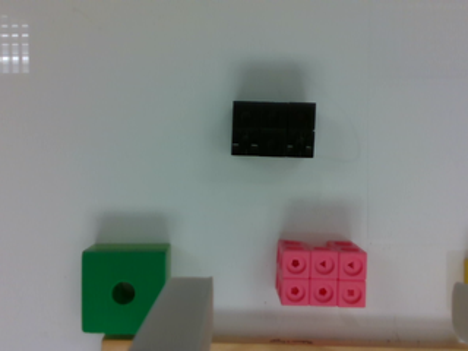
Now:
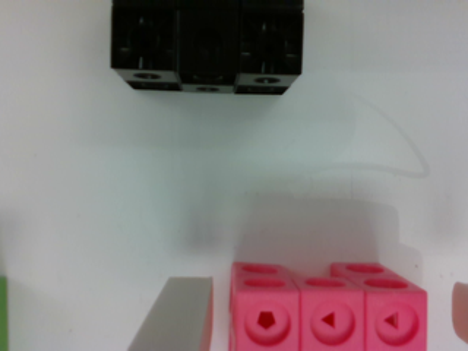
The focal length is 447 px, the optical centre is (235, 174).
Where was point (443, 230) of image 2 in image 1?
[385, 225]
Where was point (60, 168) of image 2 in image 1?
[197, 192]
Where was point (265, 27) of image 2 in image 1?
[298, 137]
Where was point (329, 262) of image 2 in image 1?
[326, 240]
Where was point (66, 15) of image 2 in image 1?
[201, 119]
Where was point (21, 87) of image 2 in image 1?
[179, 153]
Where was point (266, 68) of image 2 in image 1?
[298, 153]
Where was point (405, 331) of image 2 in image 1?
[357, 269]
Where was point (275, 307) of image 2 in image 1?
[299, 258]
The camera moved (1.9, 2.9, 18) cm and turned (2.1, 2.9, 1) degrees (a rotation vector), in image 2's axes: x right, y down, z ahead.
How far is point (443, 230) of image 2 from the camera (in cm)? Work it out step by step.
Same point in image 1: (385, 225)
Lens distortion: small
Corrected for the turn = (385, 225) rotated by (-2.1, -2.9, -1) degrees = (362, 238)
Disparity in x = 362 − 443 = -81 px
Pixels from centre = 362 − 235 = 127 px
Depth = (focal length × move right − pixels from centre × move ahead) ÷ disparity = (447 × 1.9 − 127 × 18) ÷ (-81) = (849.3 − 2286) ÷ (-81) = -1436.7 ÷ (-81) = 17.7 cm
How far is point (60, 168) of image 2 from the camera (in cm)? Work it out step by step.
Same point in image 1: (197, 192)
Lens distortion: small
Corrected for the turn = (197, 192) rotated by (-2.1, -2.9, -1) degrees = (174, 209)
Disparity in x = 174 − 60 = 114 px
Pixels from centre = 174 − 235 = -61 px
Depth = (focal length × move right − pixels from centre × move ahead) ÷ disparity = (447 × 1.9 − (-61) × 18) ÷ 114 = (849.3 − (-1098)) ÷ 114 = 1947.3 ÷ 114 = 17.1 cm
